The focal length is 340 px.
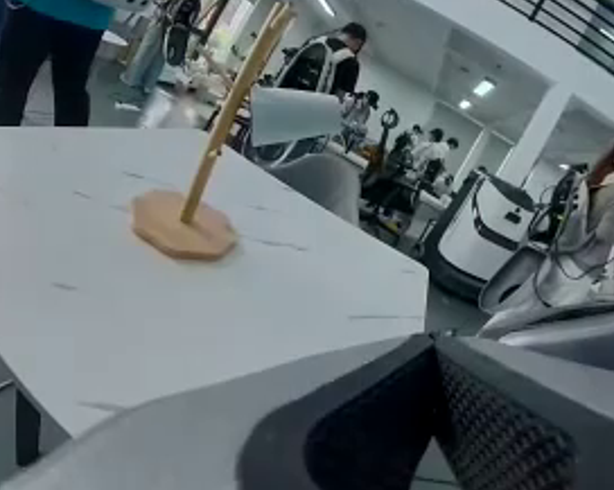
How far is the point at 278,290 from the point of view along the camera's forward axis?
0.505 meters

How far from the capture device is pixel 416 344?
0.101 m

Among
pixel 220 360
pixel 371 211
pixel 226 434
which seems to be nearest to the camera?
pixel 226 434

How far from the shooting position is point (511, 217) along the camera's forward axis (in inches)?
92.90

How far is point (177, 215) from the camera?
1.736 feet

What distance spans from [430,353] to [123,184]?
0.562 metres

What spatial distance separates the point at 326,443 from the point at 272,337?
13.97 inches

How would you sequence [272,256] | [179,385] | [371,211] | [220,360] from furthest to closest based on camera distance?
1. [371,211]
2. [272,256]
3. [220,360]
4. [179,385]

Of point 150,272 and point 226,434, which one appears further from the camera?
point 150,272

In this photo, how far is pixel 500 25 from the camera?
9.000ft

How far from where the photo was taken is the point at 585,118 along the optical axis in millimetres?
2714

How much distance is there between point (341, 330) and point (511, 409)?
0.420m

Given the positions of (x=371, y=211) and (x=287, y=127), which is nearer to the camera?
(x=287, y=127)

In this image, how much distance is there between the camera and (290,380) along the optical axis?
9.0 cm

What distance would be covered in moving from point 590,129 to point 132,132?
413.3 centimetres

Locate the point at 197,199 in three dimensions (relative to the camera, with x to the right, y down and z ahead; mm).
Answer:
(-159, -61, 513)

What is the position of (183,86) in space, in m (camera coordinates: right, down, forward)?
(-1.800, -2.061, 4.558)

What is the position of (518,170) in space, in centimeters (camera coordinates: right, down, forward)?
(227.0, -76.7, 316.6)

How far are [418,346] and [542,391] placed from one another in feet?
0.131

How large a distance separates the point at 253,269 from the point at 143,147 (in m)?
0.364

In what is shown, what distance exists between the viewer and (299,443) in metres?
0.066

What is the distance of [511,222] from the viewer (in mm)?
2360
